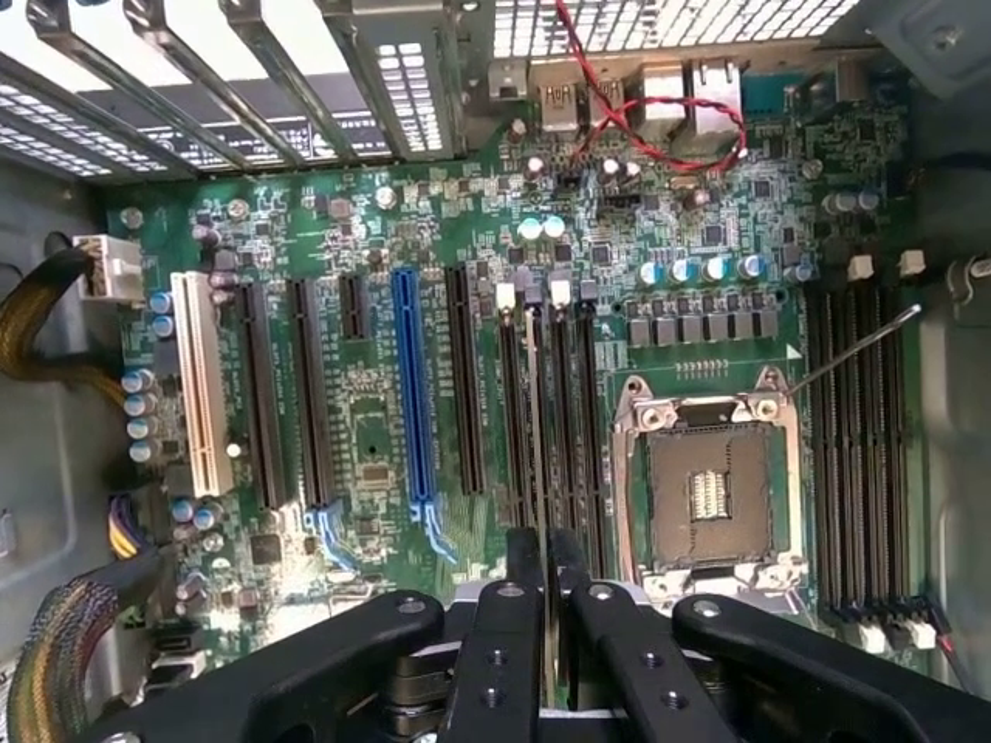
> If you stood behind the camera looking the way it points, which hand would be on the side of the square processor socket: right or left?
right
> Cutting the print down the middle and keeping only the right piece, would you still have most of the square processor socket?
yes
